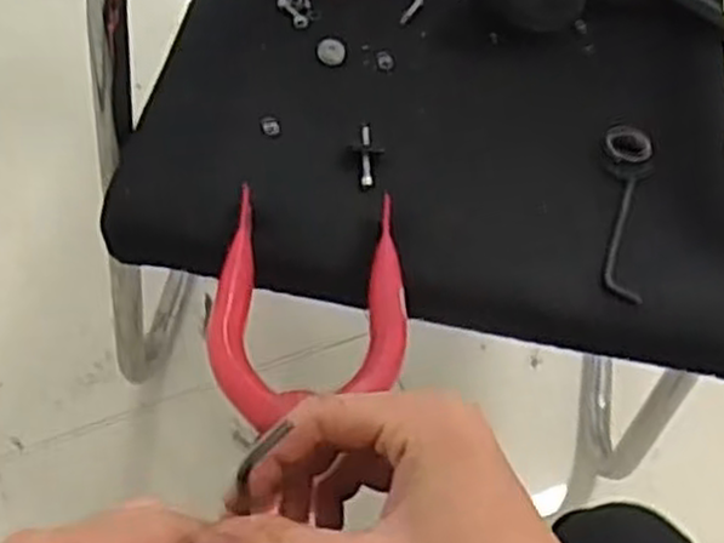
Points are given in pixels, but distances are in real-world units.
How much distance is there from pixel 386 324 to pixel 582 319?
16.5 cm

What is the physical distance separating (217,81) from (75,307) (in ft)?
1.60

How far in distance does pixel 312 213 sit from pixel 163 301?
459 mm

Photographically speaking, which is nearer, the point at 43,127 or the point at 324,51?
the point at 324,51

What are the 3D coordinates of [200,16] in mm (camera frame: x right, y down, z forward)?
(-134, -212, 757)

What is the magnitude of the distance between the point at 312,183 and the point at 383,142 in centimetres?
6.2

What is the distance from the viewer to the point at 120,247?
66.4 centimetres

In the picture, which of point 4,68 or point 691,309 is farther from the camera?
point 4,68

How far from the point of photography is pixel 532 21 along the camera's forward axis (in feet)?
2.41

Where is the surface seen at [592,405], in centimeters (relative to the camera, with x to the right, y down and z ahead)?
(27.0, 15.7, 108.8)

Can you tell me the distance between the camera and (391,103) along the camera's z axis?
71.1 centimetres

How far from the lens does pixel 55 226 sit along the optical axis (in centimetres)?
113.3

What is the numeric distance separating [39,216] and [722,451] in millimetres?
872

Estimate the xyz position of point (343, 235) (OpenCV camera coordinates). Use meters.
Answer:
(-0.013, -0.026, 0.668)

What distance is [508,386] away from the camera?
3.716 feet

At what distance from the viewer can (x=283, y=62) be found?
726 millimetres

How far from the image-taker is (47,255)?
1117 mm

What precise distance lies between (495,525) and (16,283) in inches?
36.91

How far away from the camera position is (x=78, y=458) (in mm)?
1026

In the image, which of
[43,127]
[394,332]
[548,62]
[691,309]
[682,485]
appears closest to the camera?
[394,332]

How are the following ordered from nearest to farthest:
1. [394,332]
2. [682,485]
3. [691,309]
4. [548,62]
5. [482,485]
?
1. [482,485]
2. [394,332]
3. [691,309]
4. [548,62]
5. [682,485]

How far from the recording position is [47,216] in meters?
1.14

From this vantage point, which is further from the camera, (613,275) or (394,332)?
(613,275)
